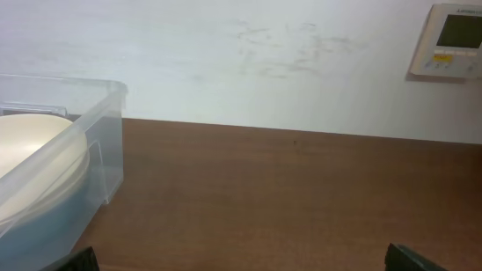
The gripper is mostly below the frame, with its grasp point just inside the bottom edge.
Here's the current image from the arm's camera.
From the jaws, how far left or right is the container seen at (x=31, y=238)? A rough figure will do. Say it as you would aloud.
left: seventeen centimetres
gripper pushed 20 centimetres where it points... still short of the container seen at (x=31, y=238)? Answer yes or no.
no
